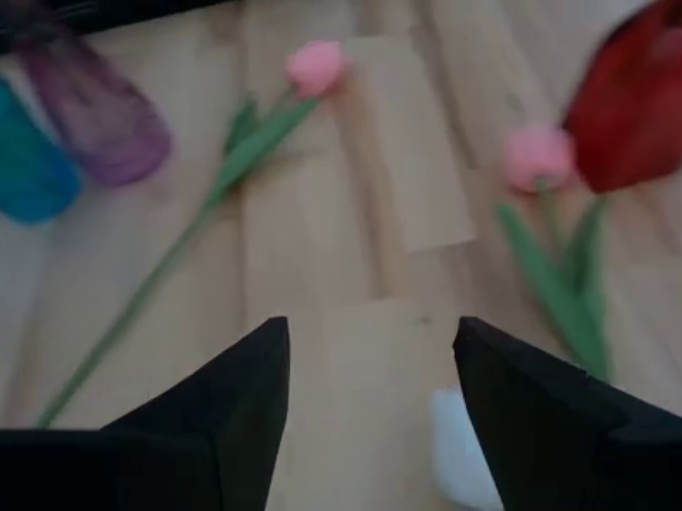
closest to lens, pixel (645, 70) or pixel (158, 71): pixel (645, 70)
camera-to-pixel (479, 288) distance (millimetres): 239
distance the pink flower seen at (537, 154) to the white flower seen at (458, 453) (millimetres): 158
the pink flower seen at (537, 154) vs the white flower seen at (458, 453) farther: pink flower
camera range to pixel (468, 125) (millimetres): 299
